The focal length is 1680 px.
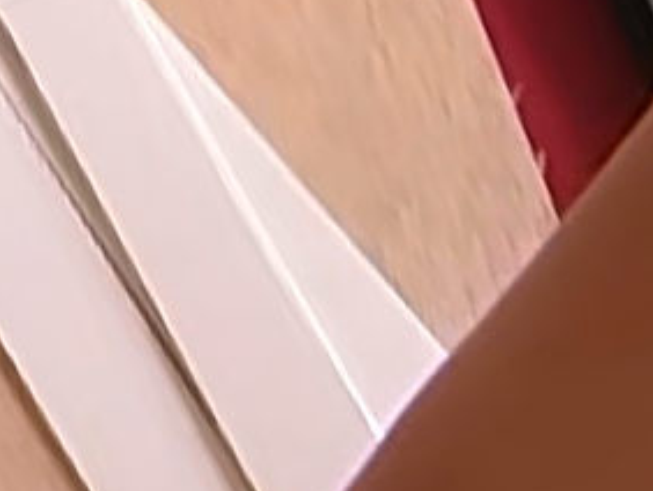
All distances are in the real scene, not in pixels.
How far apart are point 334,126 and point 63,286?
0.204 ft

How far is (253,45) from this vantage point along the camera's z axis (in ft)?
1.103

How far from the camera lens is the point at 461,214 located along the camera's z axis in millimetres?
332

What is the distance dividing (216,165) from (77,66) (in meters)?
0.034

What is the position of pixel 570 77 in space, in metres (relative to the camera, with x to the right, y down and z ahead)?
(0.049, -0.034, 0.339)

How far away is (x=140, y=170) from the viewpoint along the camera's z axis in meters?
0.322

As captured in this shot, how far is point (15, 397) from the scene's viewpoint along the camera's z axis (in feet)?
1.020

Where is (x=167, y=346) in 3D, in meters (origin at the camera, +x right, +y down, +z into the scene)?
(-0.030, 0.019, 0.314)

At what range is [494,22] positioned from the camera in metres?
0.345

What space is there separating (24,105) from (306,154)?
0.057 meters

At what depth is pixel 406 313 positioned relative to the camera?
0.321 meters

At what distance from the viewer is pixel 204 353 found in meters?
0.314

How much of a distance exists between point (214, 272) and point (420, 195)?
44 millimetres

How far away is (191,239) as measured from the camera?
320 mm

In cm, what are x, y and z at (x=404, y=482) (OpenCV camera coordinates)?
(0.8, 2.6, 18.9)

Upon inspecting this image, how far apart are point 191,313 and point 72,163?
0.125ft

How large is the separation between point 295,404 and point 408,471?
0.408ft

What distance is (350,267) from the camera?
32.3 centimetres
